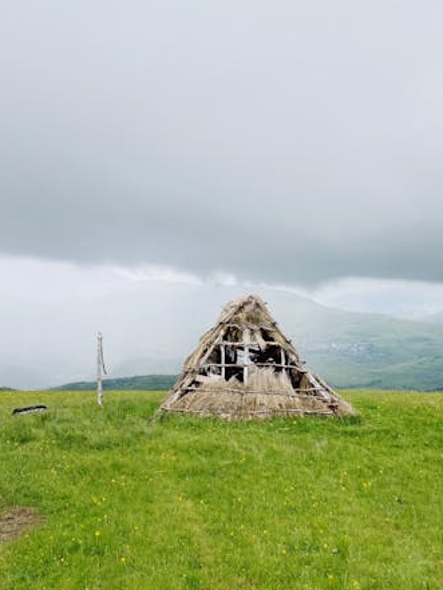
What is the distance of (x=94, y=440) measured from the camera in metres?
23.7

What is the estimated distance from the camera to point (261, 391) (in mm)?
29287

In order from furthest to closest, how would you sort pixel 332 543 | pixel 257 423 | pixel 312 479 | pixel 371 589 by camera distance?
pixel 257 423, pixel 312 479, pixel 332 543, pixel 371 589

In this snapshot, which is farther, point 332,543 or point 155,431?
point 155,431

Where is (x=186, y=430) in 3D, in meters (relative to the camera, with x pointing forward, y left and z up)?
(25.86, 1.78, -6.77)

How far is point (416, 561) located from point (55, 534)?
9.06 metres

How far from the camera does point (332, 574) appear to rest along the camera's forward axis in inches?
472

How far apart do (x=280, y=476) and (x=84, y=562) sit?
8415 mm

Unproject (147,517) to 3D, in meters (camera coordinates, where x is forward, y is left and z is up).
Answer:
(15.17, 2.16, -6.42)

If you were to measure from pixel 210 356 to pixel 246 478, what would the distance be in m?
14.7

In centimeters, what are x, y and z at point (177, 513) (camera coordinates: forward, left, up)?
(1547, 133, -642)

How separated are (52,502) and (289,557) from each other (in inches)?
316

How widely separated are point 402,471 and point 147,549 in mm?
10746

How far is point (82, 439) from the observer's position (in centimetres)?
2441

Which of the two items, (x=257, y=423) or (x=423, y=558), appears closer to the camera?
(x=423, y=558)

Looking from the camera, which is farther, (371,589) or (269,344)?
(269,344)

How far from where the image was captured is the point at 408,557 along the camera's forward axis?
12.8 metres

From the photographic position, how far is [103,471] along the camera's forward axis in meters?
19.6

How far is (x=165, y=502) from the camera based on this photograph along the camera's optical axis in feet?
54.1

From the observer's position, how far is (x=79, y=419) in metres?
28.7

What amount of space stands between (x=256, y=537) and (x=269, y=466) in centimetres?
638

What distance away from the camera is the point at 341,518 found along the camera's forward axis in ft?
49.6

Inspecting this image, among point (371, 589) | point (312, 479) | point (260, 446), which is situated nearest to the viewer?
point (371, 589)
